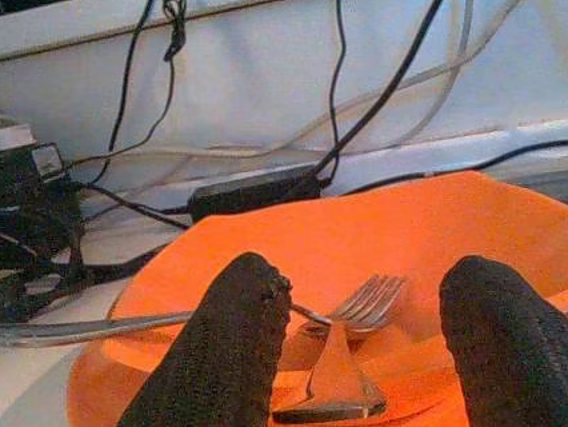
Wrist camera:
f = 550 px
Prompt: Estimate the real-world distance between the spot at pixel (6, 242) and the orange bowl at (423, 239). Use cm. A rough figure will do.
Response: About 39cm, straight-line.

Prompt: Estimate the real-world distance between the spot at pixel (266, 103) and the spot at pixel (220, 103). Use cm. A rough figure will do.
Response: About 5cm, straight-line.

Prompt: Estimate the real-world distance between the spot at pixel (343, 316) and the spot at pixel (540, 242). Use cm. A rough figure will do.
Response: About 9cm, straight-line.

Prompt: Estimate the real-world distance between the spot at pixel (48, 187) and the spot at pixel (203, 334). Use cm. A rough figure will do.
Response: About 53cm, straight-line.

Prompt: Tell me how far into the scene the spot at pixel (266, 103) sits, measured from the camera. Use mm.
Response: About 556mm from the camera.

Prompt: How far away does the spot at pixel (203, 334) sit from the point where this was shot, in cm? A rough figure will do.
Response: 8cm.

